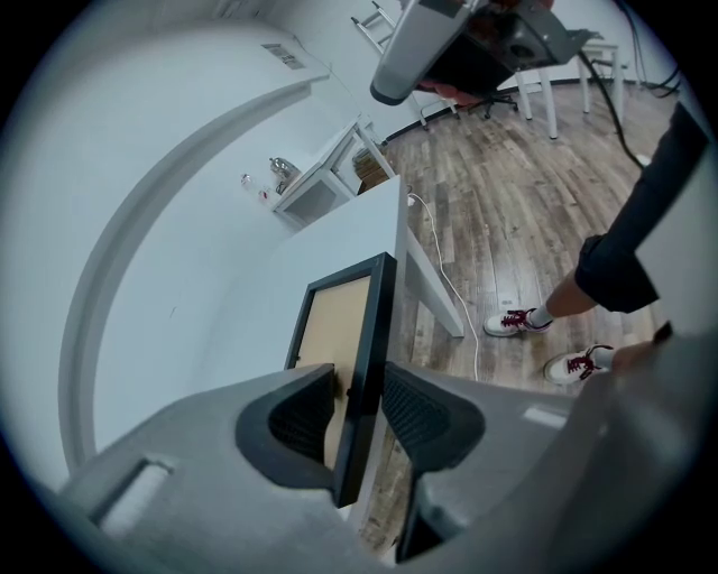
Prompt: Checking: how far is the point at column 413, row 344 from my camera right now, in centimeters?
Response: Roughly 79.5 centimeters.

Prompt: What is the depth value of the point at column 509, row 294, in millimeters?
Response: I'd estimate 613 millimeters.

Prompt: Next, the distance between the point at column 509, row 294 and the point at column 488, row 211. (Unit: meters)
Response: ~0.545 meters

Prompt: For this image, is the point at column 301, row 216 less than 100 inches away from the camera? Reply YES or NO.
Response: YES

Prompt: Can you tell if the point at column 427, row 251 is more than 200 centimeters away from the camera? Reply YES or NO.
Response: NO

